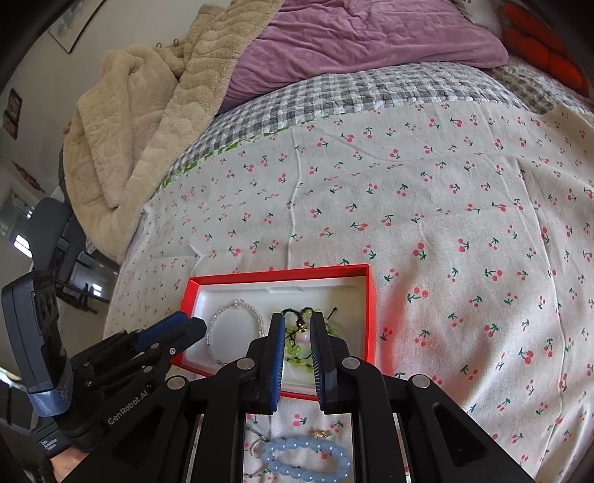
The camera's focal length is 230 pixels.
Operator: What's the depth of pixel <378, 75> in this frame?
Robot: About 30.0 cm.
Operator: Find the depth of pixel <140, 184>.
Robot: About 46.4 cm.
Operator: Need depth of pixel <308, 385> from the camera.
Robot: About 14.5 cm.
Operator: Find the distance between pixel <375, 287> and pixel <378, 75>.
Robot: About 39.1 cm.
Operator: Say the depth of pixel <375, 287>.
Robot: About 18.4 cm.
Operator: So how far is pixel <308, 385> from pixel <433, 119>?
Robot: About 33.4 cm.
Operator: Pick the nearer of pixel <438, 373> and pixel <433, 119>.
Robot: Pixel <438, 373>.
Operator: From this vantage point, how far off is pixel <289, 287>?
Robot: About 18.5 cm.
